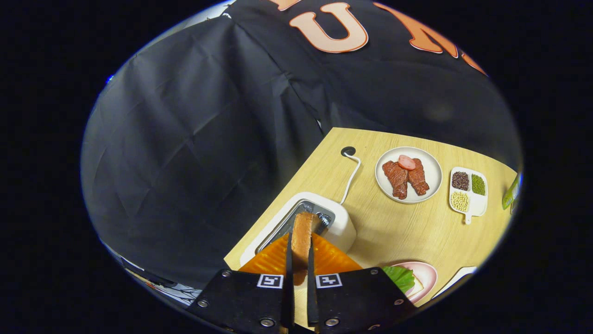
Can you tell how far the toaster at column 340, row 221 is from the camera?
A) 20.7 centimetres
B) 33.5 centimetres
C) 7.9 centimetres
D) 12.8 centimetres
A
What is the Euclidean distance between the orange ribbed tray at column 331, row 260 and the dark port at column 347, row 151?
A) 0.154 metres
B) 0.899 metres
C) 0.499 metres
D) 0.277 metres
C
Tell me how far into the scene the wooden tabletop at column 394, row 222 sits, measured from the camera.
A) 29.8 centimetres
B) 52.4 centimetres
A
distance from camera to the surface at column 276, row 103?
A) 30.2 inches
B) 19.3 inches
A
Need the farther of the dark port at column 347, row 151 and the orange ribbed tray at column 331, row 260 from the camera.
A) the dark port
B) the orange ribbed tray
A
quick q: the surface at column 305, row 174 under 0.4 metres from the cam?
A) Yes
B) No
B
